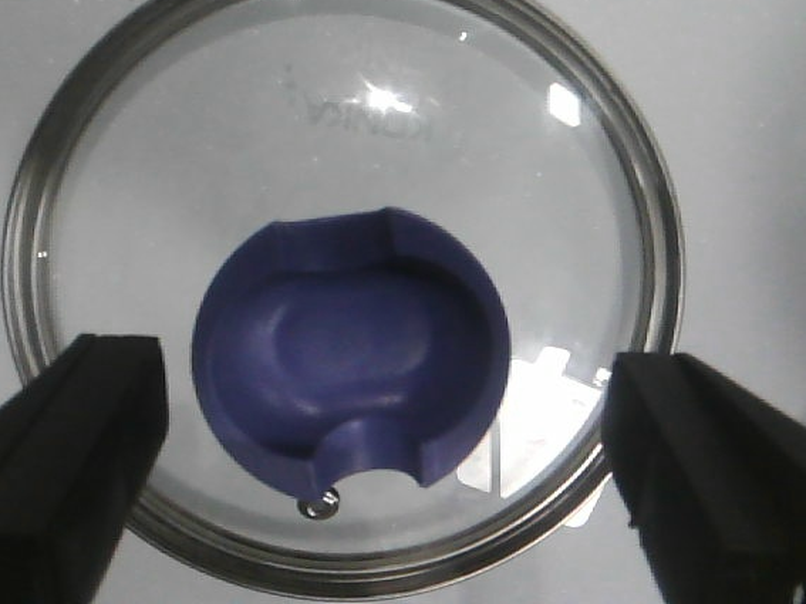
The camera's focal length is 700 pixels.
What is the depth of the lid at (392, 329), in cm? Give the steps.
True size ~ 17.9 cm
Edges: (151, 3), (544, 535)
Size in pixels = sqrt((544 - 151)**2 + (535 - 3)**2) = 661 px
Depth = focal length * true size / size in pixels = 700 * 17.9 / 661 = 19.0 cm
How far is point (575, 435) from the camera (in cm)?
20.1
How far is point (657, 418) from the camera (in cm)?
9.0
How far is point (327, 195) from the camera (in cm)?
18.9
